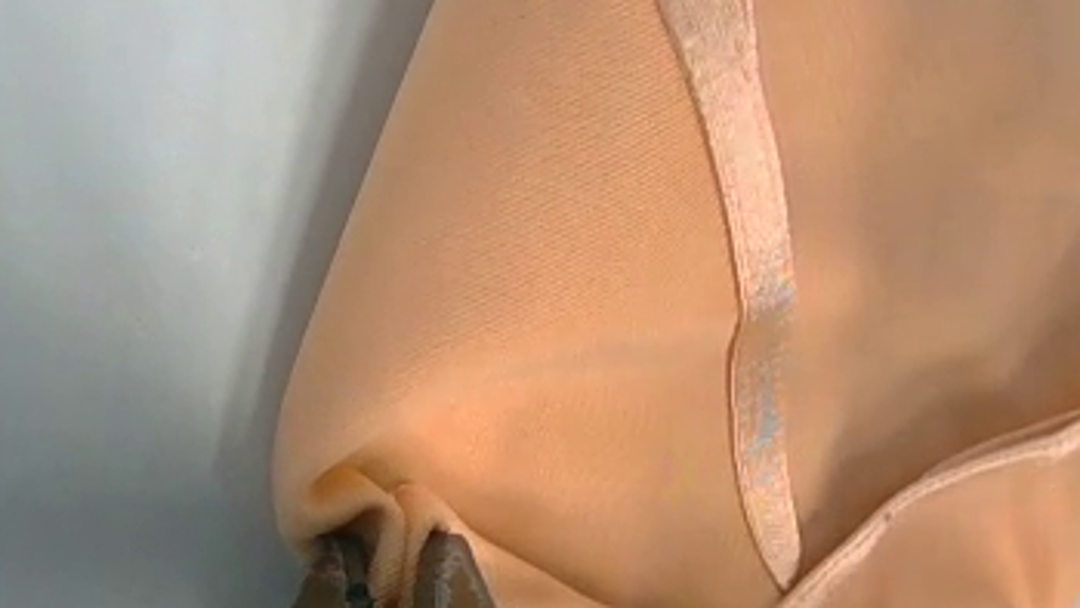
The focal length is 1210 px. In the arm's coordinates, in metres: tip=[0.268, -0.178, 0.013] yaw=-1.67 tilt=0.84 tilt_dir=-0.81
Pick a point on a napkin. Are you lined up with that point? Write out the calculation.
Napkin: pixel (899, 195)
Spot straight below the gripper: (367, 547)
Offset right in the image ~ 0.109 m
Offset up in the image ~ 0.037 m
Image right, in the arm's axes = (cos(yaw), sin(yaw)) = (cos(-1.67), sin(-1.67)) = (-0.099, -0.995)
Image up, in the arm's axes = (-sin(yaw), cos(yaw)) = (0.995, -0.099)
Move = offset right * image right + offset up * image up = 0.109 * (-0.099, -0.995) + 0.037 * (0.995, -0.099) = (0.026, -0.112) m
Target = tip + move = (0.268, -0.178) + (0.026, -0.112) = (0.294, -0.290) m
Length of the move = sqrt(0.026**2 + (-0.112)**2) = 0.115 m
Lined up (within 0.02 m)? 0.115 >= 0.02, so no
